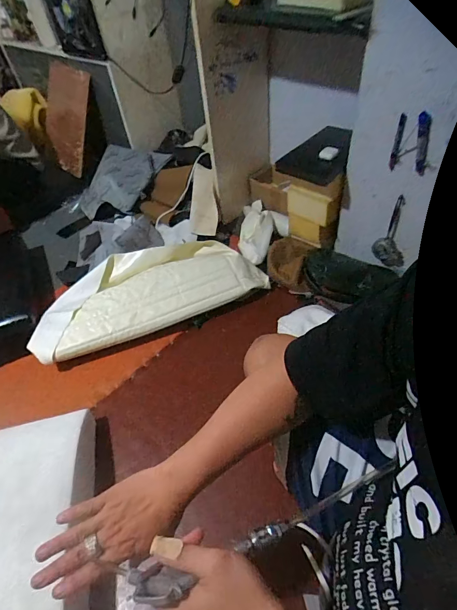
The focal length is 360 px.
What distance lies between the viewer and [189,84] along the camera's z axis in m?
1.25

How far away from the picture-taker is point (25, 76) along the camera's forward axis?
1.88m

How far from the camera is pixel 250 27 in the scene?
43.63 inches

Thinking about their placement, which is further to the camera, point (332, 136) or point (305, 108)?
point (305, 108)

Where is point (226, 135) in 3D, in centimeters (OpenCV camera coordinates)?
(-0.9, -62.4, 134.0)

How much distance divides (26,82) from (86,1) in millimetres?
837

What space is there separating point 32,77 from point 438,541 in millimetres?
2433

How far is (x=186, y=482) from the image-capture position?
1.481 ft

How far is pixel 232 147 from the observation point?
1392 millimetres

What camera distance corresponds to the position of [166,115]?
1.49m

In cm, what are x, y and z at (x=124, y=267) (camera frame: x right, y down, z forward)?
(-34.3, -12.2, 119.5)

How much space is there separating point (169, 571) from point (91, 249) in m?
1.20

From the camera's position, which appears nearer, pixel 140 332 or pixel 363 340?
pixel 363 340

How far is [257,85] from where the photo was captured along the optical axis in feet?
4.10

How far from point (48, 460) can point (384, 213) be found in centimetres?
106.7

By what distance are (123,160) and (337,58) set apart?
2.937ft

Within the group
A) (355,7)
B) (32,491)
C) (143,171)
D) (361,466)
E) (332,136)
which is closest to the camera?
(361,466)

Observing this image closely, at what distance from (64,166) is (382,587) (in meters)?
1.77

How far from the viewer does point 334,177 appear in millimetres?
1057

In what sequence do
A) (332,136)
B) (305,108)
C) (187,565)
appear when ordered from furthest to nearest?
(305,108)
(332,136)
(187,565)

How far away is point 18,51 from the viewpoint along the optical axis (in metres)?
1.74

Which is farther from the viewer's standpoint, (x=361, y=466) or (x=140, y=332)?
(x=140, y=332)

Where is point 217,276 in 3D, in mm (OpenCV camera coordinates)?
(-33, -90, 1137)
